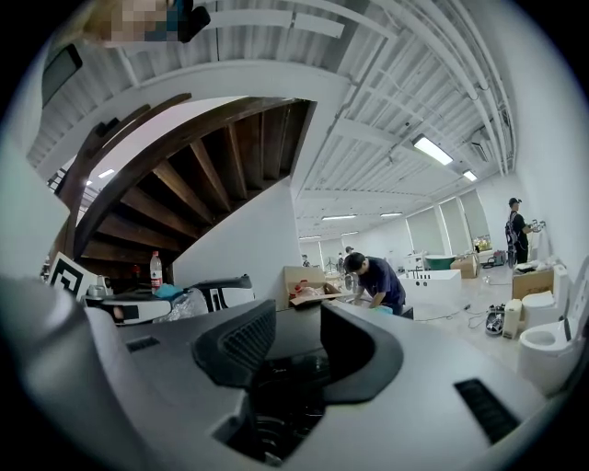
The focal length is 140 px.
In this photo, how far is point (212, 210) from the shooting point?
61.90 inches

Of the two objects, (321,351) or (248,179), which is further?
(248,179)

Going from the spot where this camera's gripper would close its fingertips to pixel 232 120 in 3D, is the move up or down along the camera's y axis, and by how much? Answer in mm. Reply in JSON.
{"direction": "up", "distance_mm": 772}

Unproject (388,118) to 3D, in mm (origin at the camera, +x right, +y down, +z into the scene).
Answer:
(1093, -1414, 1216)

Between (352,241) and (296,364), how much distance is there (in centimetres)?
613.1

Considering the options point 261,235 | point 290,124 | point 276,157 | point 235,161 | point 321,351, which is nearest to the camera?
point 321,351

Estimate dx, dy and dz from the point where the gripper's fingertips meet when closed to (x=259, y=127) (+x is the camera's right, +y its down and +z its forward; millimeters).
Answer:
(-307, -907, 820)

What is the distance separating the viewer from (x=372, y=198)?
3.424 meters

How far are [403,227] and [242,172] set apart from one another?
6.220m

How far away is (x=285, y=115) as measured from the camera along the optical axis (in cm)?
98.5

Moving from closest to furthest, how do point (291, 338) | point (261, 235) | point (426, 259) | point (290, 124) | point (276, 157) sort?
point (291, 338) → point (290, 124) → point (276, 157) → point (261, 235) → point (426, 259)

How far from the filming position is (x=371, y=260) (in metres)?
1.395

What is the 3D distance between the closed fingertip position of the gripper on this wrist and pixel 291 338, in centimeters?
57.2

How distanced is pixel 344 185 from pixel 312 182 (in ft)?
2.560

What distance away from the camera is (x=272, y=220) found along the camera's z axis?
1947 mm

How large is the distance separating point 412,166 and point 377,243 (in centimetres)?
383.3

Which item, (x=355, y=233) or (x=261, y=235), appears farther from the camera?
(x=355, y=233)

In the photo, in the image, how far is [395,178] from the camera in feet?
8.900

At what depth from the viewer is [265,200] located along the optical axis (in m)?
1.952

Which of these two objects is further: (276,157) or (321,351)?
(276,157)

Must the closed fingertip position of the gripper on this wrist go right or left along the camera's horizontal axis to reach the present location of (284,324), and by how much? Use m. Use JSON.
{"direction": "left", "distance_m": 0.067}

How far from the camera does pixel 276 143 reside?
4.281ft

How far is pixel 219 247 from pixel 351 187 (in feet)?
9.463

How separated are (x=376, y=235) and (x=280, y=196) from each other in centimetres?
513.0

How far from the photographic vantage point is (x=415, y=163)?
6.863ft

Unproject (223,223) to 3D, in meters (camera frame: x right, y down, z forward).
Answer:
(-1.000, -0.154, 1.714)

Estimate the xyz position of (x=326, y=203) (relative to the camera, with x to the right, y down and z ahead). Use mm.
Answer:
(743, -831, 3656)
